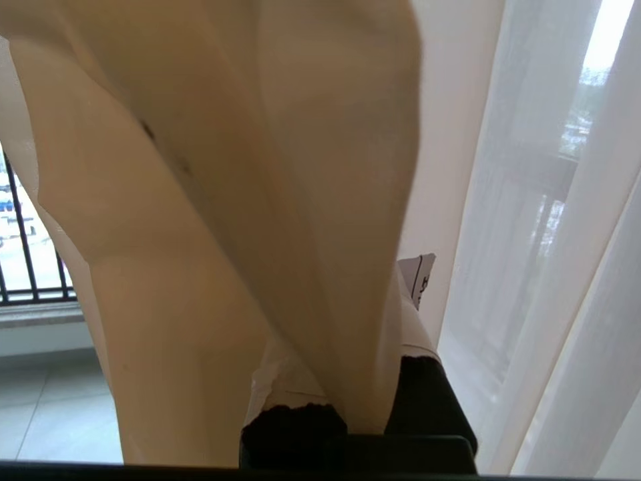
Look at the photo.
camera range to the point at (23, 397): 1.72 meters
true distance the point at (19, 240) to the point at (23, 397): 0.66 meters
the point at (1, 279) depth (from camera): 1.80 meters
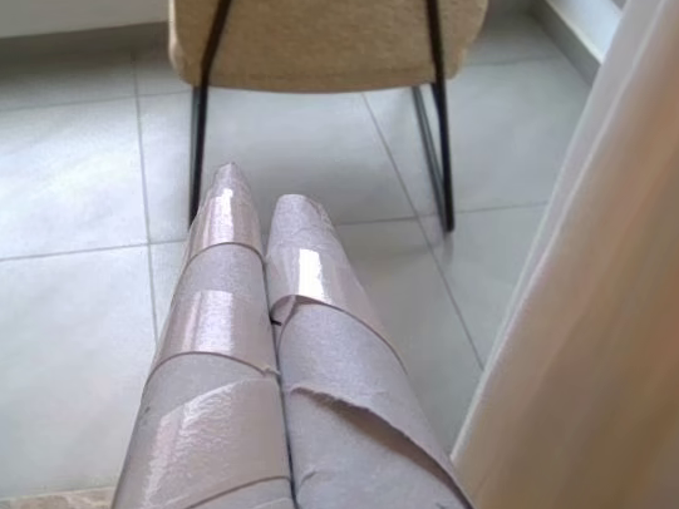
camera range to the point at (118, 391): 1.42 meters
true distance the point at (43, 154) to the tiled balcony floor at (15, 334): 0.56 meters
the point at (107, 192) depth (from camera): 1.81 meters
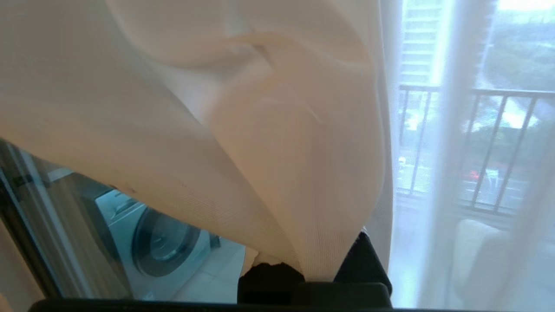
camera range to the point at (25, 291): 0.89 meters
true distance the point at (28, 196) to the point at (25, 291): 0.35 meters
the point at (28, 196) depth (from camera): 0.79 meters
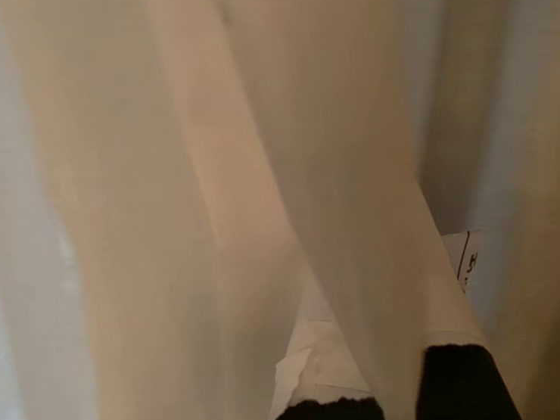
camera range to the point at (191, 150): 0.17 meters
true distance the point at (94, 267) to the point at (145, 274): 0.02 meters
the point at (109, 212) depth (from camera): 0.18 meters
